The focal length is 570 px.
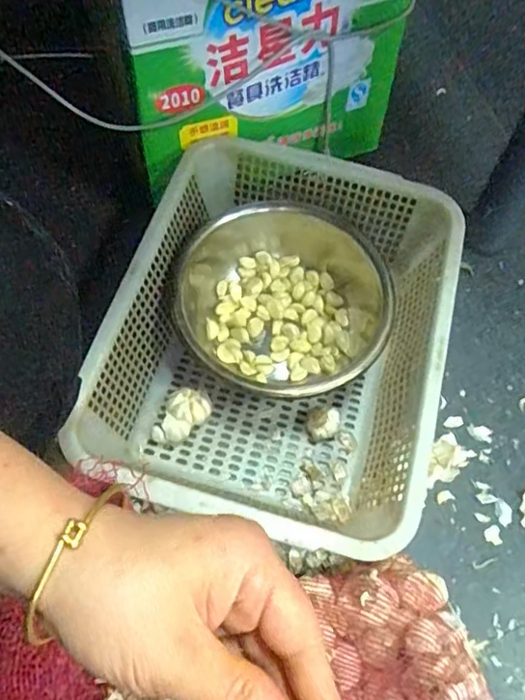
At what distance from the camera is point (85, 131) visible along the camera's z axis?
0.720 meters

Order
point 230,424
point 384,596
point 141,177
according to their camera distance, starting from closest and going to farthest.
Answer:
point 384,596
point 230,424
point 141,177

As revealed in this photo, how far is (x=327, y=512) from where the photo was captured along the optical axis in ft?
2.226

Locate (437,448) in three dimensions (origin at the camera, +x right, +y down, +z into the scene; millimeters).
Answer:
(220, 123, 715)

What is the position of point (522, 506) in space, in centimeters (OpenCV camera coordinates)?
(31.7, 19.1, 69.6)

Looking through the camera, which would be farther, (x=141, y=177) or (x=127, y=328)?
(x=141, y=177)

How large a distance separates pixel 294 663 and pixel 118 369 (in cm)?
48.1

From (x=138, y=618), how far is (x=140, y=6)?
0.605 m

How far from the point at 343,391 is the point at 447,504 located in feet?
0.614

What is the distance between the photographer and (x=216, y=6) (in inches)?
24.57

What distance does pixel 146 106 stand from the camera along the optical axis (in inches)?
27.45

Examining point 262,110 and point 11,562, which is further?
point 262,110

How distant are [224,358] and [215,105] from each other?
0.328 metres

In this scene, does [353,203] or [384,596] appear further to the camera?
[353,203]

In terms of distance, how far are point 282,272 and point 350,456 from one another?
27.3 centimetres

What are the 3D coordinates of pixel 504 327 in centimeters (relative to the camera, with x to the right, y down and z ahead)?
(34.6, -3.2, 81.2)

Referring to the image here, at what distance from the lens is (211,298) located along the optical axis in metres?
0.803

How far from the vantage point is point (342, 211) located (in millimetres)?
792

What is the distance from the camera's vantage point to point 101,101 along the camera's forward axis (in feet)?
2.280

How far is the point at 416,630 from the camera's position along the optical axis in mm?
534

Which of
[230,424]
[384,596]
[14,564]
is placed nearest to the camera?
[14,564]

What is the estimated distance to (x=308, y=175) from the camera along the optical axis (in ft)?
2.516

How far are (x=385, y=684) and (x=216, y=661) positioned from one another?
0.396 meters
